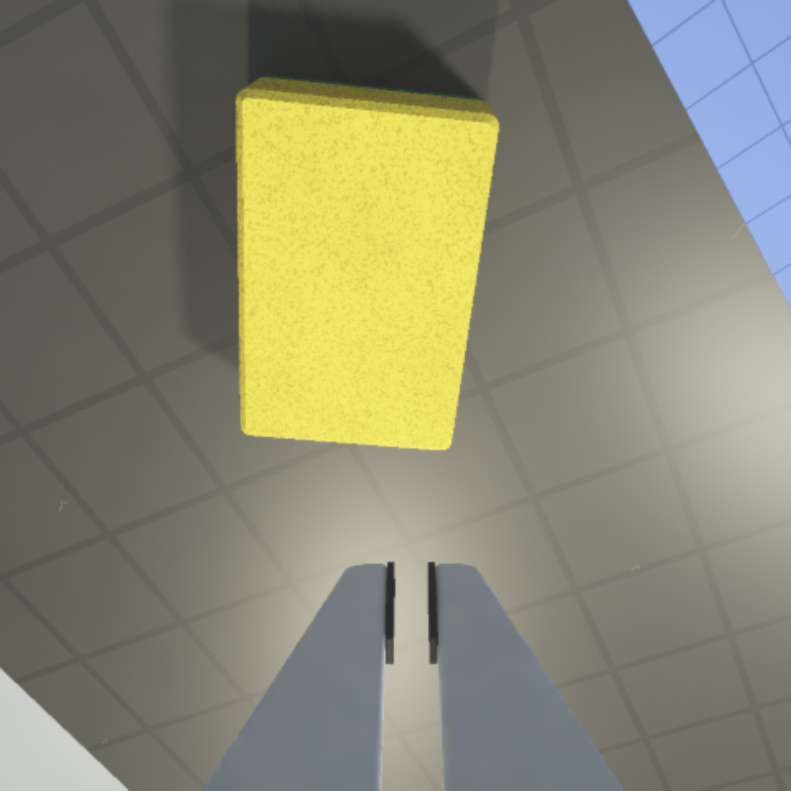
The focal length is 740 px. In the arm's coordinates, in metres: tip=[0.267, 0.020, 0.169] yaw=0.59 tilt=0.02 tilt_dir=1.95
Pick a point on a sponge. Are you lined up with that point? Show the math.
Sponge: pixel (356, 257)
Where the gripper would land: (408, 303)
Error right in the picture ≈ -0.014 m
Error up in the picture ≈ 0.014 m
Picture right, in the arm's axes = (cos(yaw), sin(yaw)) = (cos(0.59), sin(0.59)) = (0.831, 0.556)
Picture up, in the arm's axes = (-sin(yaw), cos(yaw)) = (-0.556, 0.831)
Move = error right * picture right + error up * picture up = -0.014 * (0.831, 0.556) + 0.014 * (-0.556, 0.831) = (-0.019, 0.004) m
Goal = tip + move = (0.267, 0.020) + (-0.019, 0.004) = (0.248, 0.024) m
Length of the move = sqrt((-0.019)^2 + 0.004^2) = 0.019 m
Lined up (within 0.02 m)? 0.019 < 0.02, so yes
